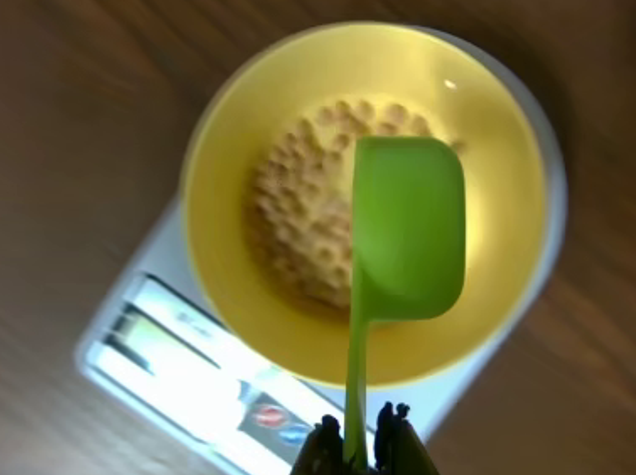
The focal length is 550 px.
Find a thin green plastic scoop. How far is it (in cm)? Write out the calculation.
Pixel: (407, 170)
Edge pixels: (351, 301), (450, 304)
Size in pixels = sqrt((450 - 351)**2 + (304 - 301)**2) = 99 px
Physical size ~ 2.1 cm
Distance = focal length * physical size / size in pixels = 550 * 2.1 / 99 = 11.7 cm
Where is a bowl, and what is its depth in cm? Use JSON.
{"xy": [358, 58], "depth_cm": 18.6}
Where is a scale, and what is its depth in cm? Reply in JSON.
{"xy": [159, 352], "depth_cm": 24.9}
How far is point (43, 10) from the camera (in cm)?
25.3
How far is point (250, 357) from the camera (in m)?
0.25
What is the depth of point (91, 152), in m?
0.26
